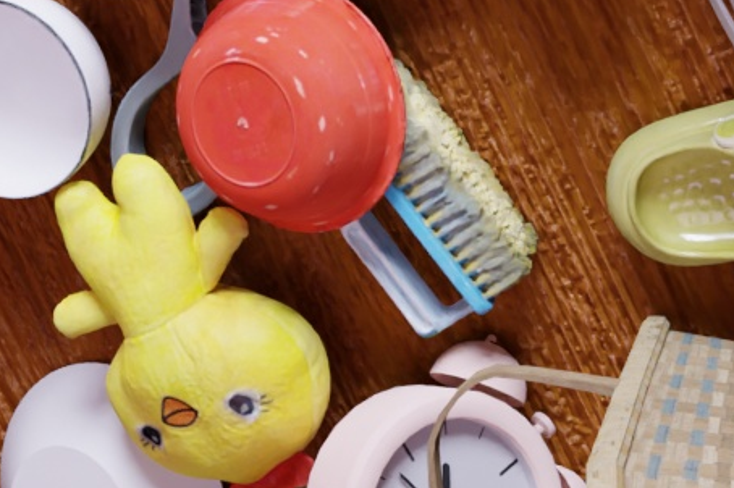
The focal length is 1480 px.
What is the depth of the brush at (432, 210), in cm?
75.5
